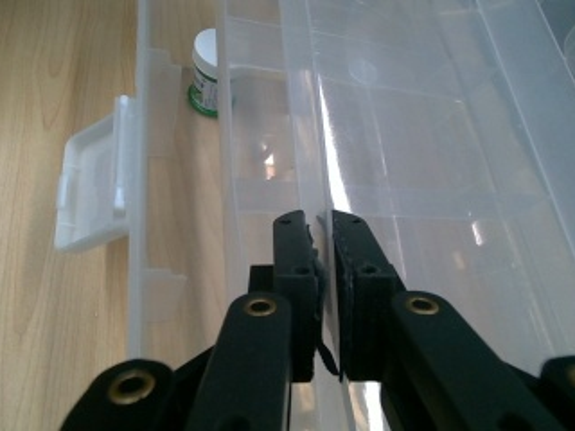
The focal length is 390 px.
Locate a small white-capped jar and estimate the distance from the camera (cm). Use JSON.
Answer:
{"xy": [207, 72], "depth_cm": 28.4}

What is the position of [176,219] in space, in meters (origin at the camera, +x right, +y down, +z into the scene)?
(-0.078, 0.003, 0.275)

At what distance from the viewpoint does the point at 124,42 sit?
1.075ft

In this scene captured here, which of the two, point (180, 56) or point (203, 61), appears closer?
point (203, 61)

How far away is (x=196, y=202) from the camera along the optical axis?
0.286 m

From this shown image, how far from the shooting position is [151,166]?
0.943ft

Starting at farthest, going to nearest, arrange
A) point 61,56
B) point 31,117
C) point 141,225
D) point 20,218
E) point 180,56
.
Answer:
point 180,56 → point 61,56 → point 31,117 → point 20,218 → point 141,225

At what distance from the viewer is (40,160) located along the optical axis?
0.859 ft

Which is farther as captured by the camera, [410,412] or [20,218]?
[20,218]

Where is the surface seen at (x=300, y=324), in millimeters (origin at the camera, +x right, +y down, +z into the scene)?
(3, 22, 79)

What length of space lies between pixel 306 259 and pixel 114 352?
0.628ft

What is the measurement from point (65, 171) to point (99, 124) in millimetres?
32

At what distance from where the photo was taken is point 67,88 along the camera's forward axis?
0.958 feet

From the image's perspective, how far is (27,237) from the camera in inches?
9.40

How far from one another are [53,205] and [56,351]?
3.64 inches

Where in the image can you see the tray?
(308, 108)

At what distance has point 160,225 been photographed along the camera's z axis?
27.0cm

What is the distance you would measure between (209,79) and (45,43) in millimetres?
136

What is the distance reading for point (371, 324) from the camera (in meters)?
0.079
